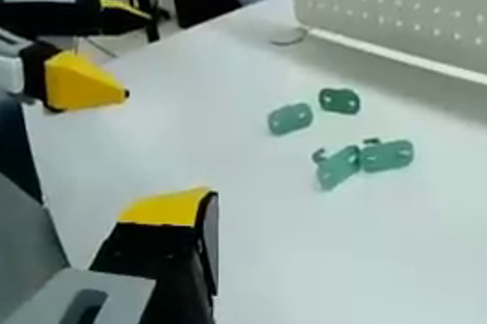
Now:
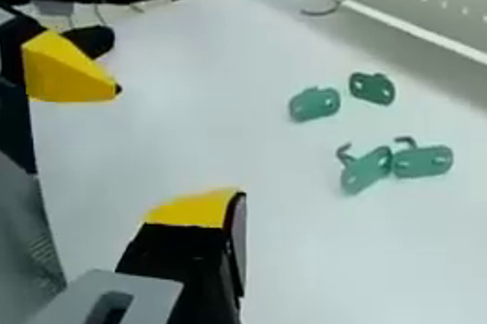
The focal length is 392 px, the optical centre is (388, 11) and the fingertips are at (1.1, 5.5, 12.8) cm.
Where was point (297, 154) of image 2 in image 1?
[275, 162]
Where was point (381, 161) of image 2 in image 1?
[350, 158]
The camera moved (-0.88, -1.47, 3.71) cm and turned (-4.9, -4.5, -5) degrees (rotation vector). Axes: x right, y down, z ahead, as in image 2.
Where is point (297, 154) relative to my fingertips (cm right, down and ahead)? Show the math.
Match in image 1: (275, 162)
Lens distortion: too large to triangulate
Depth ≈ 27.8 cm
Right of the camera ≈ -6.9 cm
Down from the camera ≈ 10.9 cm
Offset = (right, down, depth) - fingertips = (-6.9, 10.9, 27.8) - (1.1, 5.5, 12.8) = (-8.0, 5.4, 15.0) cm
Between the fingers? no
